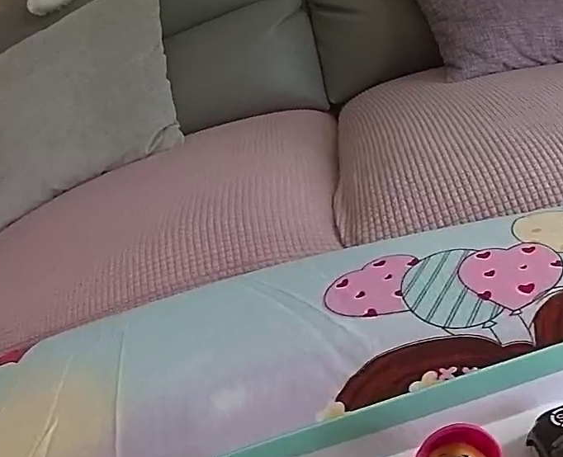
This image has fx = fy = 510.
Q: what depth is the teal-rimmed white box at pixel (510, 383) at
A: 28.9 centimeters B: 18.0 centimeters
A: B
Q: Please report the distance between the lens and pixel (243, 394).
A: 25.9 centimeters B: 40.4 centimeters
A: A
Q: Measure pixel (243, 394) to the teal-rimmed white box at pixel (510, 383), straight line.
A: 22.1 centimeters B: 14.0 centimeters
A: B
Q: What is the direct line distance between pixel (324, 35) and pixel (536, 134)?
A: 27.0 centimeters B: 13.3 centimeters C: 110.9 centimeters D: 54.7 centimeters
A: D
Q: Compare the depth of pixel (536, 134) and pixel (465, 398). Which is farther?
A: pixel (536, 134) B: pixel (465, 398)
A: A
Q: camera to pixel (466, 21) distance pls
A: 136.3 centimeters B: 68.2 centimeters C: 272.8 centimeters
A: B
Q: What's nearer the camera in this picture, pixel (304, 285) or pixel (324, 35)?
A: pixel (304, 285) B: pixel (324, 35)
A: A
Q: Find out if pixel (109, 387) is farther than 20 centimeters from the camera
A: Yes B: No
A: A
